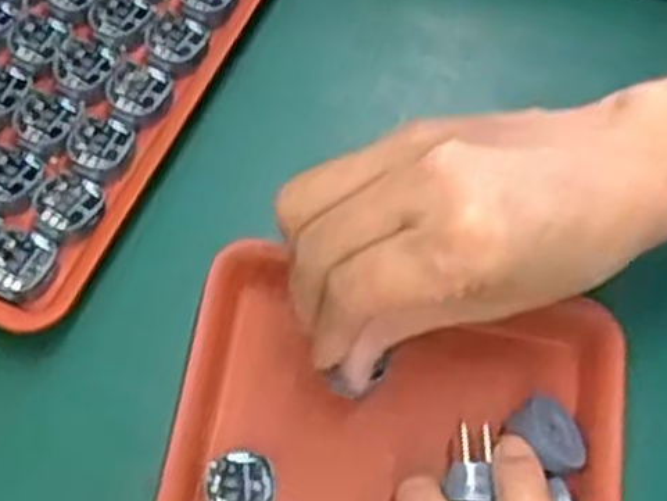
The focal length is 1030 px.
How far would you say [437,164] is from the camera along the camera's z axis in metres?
0.311

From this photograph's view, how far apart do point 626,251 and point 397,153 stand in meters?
0.081

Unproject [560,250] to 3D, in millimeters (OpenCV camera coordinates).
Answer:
(70, 0, 318)

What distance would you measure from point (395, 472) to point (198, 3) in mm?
217

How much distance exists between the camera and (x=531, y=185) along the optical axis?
1.034ft

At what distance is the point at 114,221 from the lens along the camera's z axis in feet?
1.331

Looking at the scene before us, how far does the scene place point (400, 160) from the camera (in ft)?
1.057

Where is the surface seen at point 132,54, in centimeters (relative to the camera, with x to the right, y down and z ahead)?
(-8.6, -8.4, 43.3)

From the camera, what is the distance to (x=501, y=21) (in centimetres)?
46.5

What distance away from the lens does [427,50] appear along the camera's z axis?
460mm

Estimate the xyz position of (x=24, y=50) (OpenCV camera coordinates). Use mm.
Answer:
(-133, -86, 433)

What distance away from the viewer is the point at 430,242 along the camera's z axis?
1.003 ft

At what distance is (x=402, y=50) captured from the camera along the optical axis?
46.1 centimetres

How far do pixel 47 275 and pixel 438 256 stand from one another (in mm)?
165

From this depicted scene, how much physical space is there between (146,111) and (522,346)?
7.10 inches

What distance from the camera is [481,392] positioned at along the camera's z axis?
0.399 meters
